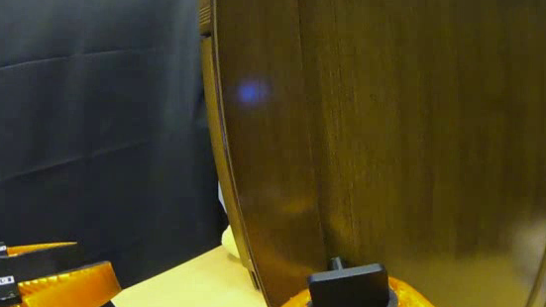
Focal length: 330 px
Question: Is the point at (305, 120) nearer than 20 centimetres to the camera or not? True or false?
Answer: True

Question: How far is the point at (139, 8) beyond the point at (359, 34) as seen from the camera?
Answer: 94.1 centimetres

Question: Find which of the point at (320, 48) and the point at (146, 265) lies farther from the camera.
Answer: The point at (146, 265)

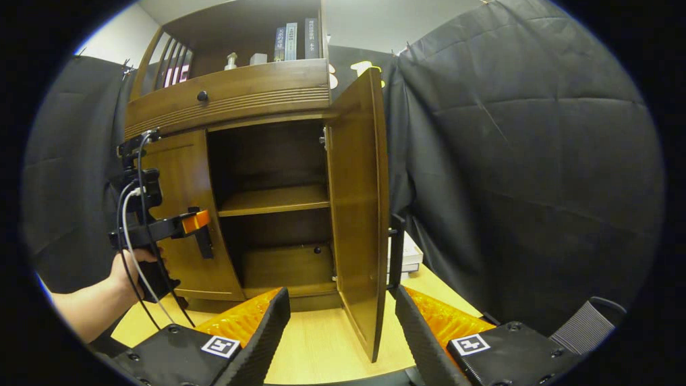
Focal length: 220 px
Question: Is the point at (442, 246) nearer than 66 centimetres to the camera or not? True or false?
Answer: False

Question: How far is the point at (341, 66) beyond the shoe cabinet at (233, 97) as seen from the camera?
Answer: 87.5 centimetres

Question: Find which of the point at (358, 181) and the point at (476, 148) lies farther from the camera.
Answer: The point at (476, 148)

